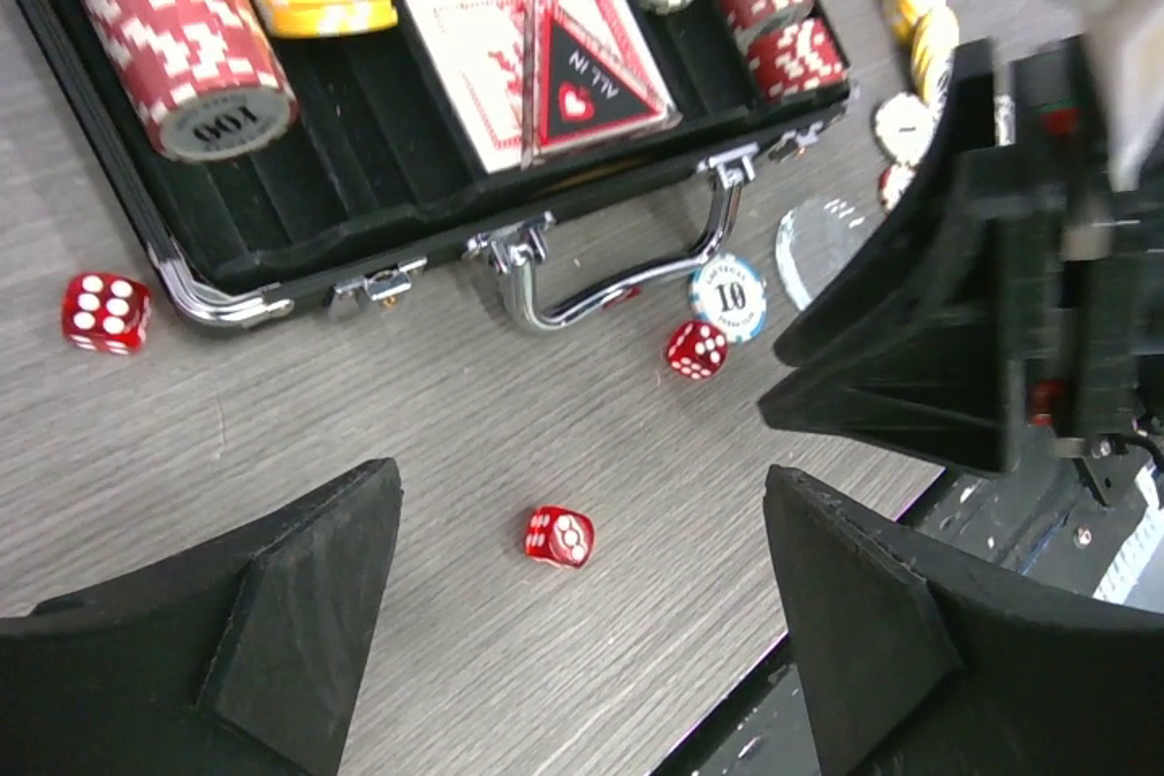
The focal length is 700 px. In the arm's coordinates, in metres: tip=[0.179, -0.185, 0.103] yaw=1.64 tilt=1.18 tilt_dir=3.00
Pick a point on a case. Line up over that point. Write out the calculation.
Case: at (375, 160)
Going straight down, the gripper lands at: (449, 510)
Offset right in the image ~ -0.037 m
Offset up in the image ~ 0.104 m
Image right, in the arm's axes = (cos(yaw), sin(yaw)) = (cos(1.64), sin(1.64)) = (-0.069, 0.998)
Image up, in the arm's axes = (-sin(yaw), cos(yaw)) = (-0.998, -0.069)
Move = offset right * image right + offset up * image up = -0.037 * (-0.069, 0.998) + 0.104 * (-0.998, -0.069) = (-0.101, -0.044) m
Target = tip + move = (0.179, -0.185) + (-0.101, -0.044) = (0.078, -0.229) m
Length of the move = sqrt((-0.101)**2 + (-0.044)**2) = 0.110 m
Lined up already (within 0.02 m)? 0.110 >= 0.02, so no
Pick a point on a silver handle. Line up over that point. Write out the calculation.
Silver handle: at (513, 246)
Going straight down, the gripper lands at: (449, 510)
Offset right in the image ~ 0.007 m
Offset up in the image ~ 0.082 m
Image right, in the arm's axes = (cos(yaw), sin(yaw)) = (cos(1.64), sin(1.64)) = (-0.069, 0.998)
Image up, in the arm's axes = (-sin(yaw), cos(yaw)) = (-0.998, -0.069)
Move = offset right * image right + offset up * image up = 0.007 * (-0.069, 0.998) + 0.082 * (-0.998, -0.069) = (-0.082, 0.001) m
Target = tip + move = (0.179, -0.185) + (-0.082, 0.001) = (0.097, -0.184) m
Length of the move = sqrt((-0.082)**2 + 0.001**2) = 0.082 m
Lined up already (within 0.02 m)? 0.082 >= 0.02, so no
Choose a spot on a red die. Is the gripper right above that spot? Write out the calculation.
Red die: at (104, 299)
Going straight down, the gripper lands at: (449, 510)
Offset right in the image ~ -0.101 m
Offset up in the image ~ 0.049 m
Image right, in the arm's axes = (cos(yaw), sin(yaw)) = (cos(1.64), sin(1.64)) = (-0.069, 0.998)
Image up, in the arm's axes = (-sin(yaw), cos(yaw)) = (-0.998, -0.069)
Move = offset right * image right + offset up * image up = -0.101 * (-0.069, 0.998) + 0.049 * (-0.998, -0.069) = (-0.042, -0.104) m
Target = tip + move = (0.179, -0.185) + (-0.042, -0.104) = (0.137, -0.289) m
Length of the move = sqrt((-0.042)**2 + (-0.104)**2) = 0.112 m
Lined up (within 0.02 m)? 0.112 >= 0.02, so no
